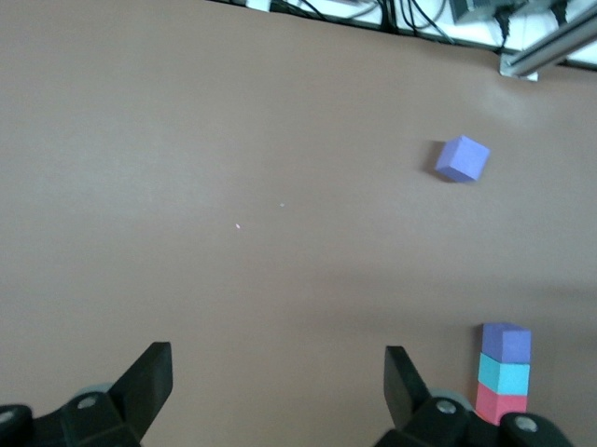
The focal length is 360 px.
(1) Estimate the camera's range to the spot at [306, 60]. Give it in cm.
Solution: ~67.1 cm
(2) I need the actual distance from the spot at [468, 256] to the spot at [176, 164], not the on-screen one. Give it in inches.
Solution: ~23.1 in
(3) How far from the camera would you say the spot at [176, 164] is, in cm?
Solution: ~64.7 cm
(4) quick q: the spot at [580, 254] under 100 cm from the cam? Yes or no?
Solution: Yes
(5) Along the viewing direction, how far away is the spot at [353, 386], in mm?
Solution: ~695 mm
